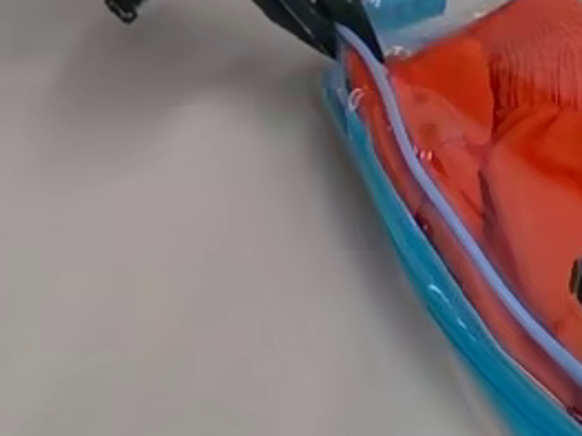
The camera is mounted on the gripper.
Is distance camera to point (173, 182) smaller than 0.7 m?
yes
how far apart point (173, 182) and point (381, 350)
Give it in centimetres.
10.0
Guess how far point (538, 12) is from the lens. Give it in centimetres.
35.5
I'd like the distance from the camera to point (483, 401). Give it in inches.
10.1
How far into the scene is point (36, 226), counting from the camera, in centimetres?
29.8
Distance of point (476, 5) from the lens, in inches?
14.9
